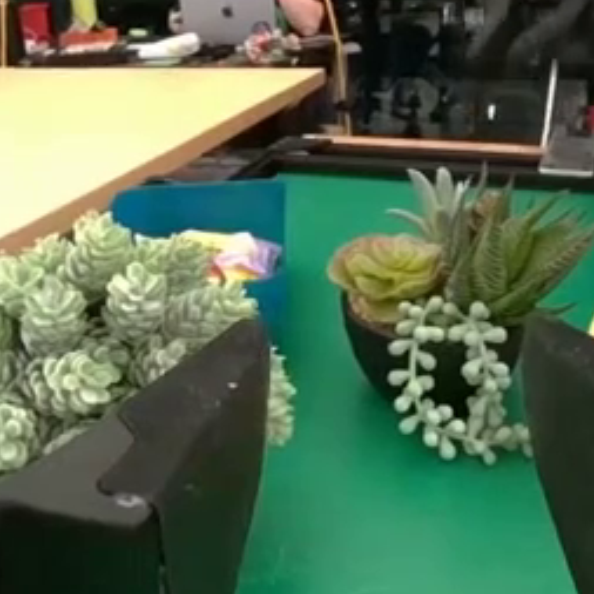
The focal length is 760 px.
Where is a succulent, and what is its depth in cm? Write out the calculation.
Location: (386, 266)
Endpoints: (351, 298), (421, 239)
Size in pixels = sqrt((421 - 351)**2 + (298 - 239)**2) = 92 px
True size ~ 5.0 cm
Depth = focal length * true size / size in pixels = 760 * 5.0 / 92 = 41.3 cm
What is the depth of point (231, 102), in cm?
111.9
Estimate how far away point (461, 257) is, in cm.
37.8
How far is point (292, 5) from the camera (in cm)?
251.9
